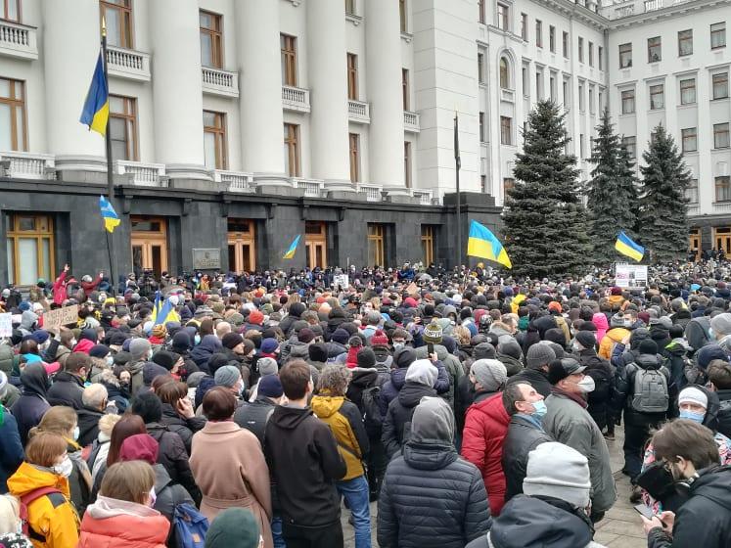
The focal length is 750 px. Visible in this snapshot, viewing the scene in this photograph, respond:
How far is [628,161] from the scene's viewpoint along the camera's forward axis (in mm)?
43632

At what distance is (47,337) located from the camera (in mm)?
9738

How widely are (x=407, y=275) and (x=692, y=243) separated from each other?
35558mm

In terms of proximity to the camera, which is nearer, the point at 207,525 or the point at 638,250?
the point at 207,525

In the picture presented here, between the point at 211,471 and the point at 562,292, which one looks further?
the point at 562,292

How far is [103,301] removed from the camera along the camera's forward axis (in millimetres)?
14855

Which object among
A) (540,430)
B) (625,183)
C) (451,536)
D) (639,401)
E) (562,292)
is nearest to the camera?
(451,536)

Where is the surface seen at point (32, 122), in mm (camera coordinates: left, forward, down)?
(10964, 24626, -4982)

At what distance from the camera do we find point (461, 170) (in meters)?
40.9

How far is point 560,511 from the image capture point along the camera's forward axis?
10.2 ft

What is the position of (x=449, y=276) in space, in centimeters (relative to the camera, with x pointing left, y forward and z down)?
(-336, 3001, 10)

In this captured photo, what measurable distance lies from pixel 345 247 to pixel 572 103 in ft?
99.4

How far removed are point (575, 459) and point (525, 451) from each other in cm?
169

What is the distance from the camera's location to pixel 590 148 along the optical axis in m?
59.5

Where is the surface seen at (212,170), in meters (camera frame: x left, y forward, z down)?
(5.92, 29.04, -4.00)

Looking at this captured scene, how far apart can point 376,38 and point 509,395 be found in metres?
33.4

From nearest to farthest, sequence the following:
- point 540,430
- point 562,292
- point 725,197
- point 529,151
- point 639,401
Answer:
1. point 540,430
2. point 639,401
3. point 562,292
4. point 529,151
5. point 725,197

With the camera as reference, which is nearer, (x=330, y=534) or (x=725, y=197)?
(x=330, y=534)

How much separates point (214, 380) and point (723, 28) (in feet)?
195

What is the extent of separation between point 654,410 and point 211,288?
49.7 feet

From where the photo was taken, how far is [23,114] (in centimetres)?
2458

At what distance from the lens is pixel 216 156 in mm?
30637

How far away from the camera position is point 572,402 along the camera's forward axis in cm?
543
